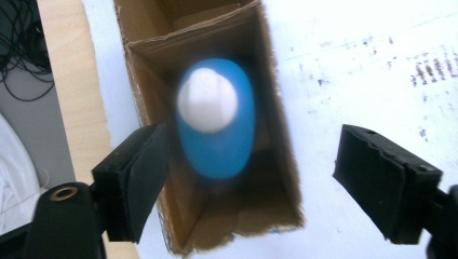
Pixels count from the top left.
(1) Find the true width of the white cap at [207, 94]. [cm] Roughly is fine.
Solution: 3 centimeters
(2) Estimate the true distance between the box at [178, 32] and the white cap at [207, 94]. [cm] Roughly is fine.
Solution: Somewhere around 7 centimeters.
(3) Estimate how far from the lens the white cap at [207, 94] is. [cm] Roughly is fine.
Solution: The camera is 12 centimeters from the white cap at [207, 94].
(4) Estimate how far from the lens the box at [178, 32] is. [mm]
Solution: I'd say 161 millimeters.
